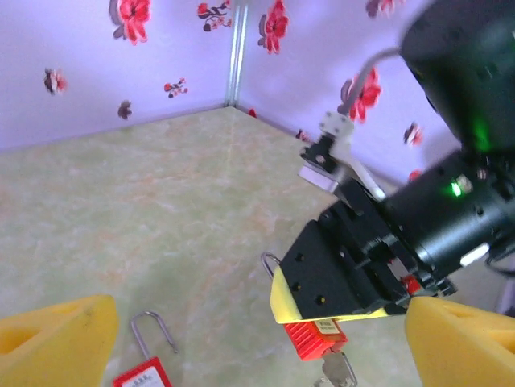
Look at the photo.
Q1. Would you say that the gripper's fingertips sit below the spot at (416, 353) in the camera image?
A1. no

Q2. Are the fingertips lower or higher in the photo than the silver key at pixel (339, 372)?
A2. higher

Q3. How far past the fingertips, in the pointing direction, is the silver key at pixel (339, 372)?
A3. 47 millimeters

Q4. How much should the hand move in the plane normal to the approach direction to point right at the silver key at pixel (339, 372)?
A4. right by 48 millimeters, down by 118 millimeters

